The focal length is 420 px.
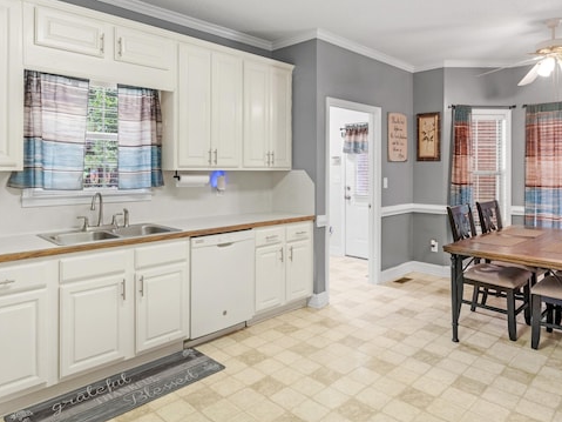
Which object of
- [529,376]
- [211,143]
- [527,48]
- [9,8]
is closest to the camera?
[9,8]

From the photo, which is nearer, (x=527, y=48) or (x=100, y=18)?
(x=100, y=18)

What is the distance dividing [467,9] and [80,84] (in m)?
3.05

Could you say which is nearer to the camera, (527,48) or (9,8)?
(9,8)

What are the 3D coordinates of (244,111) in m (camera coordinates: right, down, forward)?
(-0.32, -0.88, 3.68)

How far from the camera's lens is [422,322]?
373 cm

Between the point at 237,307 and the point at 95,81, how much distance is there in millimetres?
1987

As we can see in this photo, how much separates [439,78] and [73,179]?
13.8ft

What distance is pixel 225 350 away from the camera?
316cm

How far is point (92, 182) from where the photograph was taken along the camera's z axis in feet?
10.2

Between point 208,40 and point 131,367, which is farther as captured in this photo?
point 208,40

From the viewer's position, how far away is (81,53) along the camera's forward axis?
269 centimetres

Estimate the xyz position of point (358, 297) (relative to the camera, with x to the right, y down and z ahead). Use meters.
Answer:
(0.79, 0.88, 4.41)

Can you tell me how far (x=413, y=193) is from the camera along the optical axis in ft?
17.7

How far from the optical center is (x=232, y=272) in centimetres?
337

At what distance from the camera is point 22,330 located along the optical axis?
2.30 meters

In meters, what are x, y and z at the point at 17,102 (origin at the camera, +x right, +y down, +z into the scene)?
(-1.58, -0.65, 2.47)

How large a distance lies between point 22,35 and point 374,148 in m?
3.51

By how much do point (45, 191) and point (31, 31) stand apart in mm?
1034

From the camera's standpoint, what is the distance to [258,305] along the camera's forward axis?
361 centimetres

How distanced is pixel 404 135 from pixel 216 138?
2656 mm

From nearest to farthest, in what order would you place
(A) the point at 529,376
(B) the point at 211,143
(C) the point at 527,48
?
(A) the point at 529,376, (B) the point at 211,143, (C) the point at 527,48

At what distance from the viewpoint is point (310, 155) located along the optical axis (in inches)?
157
